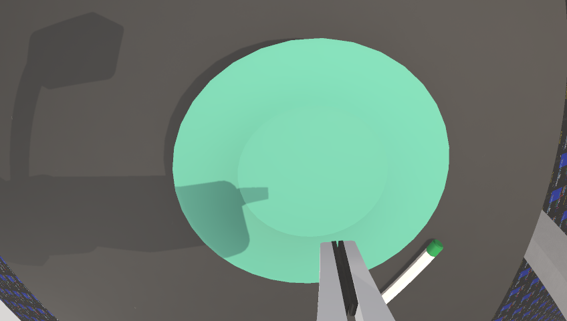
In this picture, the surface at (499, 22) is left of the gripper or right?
right
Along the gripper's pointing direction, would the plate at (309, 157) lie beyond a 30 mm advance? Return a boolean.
true
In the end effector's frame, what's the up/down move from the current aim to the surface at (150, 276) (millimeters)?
down by 99 mm
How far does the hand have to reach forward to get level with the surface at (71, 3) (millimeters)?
54 mm
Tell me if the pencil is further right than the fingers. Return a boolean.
true
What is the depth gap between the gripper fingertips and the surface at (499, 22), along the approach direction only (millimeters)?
53 mm
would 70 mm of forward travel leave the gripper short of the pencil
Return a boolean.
false
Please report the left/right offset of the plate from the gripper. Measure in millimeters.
left by 7 mm
